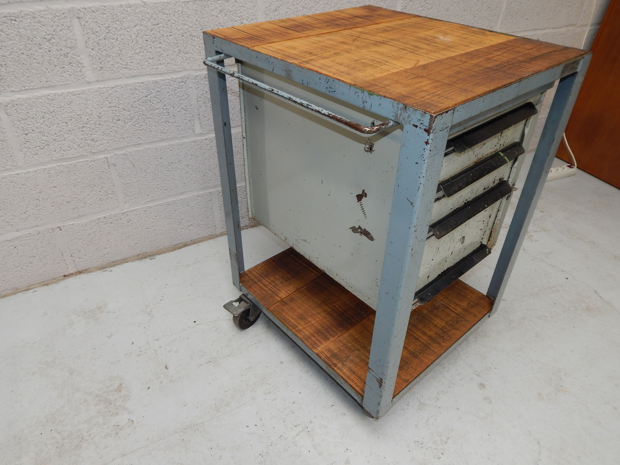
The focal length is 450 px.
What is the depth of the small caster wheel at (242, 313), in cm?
130.6
